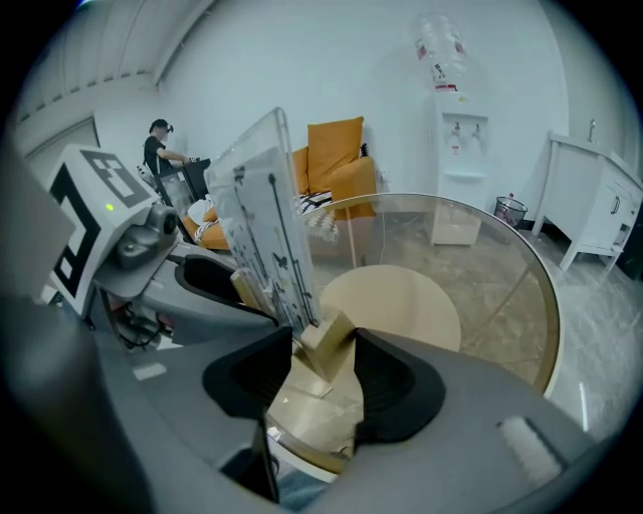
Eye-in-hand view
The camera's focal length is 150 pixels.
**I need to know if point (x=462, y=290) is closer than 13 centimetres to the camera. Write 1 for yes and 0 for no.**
0

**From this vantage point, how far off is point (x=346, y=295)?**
48.6 centimetres

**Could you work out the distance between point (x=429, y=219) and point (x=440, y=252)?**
10.5 centimetres

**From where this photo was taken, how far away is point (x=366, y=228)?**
52.5 centimetres

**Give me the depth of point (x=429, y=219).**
39.4 centimetres

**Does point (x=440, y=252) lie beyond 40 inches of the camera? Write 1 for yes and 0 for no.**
0

